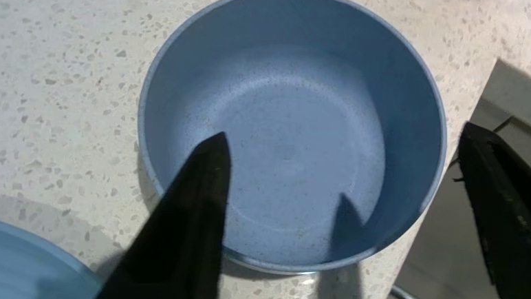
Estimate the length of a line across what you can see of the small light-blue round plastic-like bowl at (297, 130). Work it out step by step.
Real size ≈ 12.6 cm
Edge pixels: (181, 25), (408, 230)
Size in the image = √((408 − 181)² + (230 − 25)²) = 306 px
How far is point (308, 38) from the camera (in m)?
0.219
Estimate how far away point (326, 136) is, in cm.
22.9
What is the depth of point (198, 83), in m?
0.210
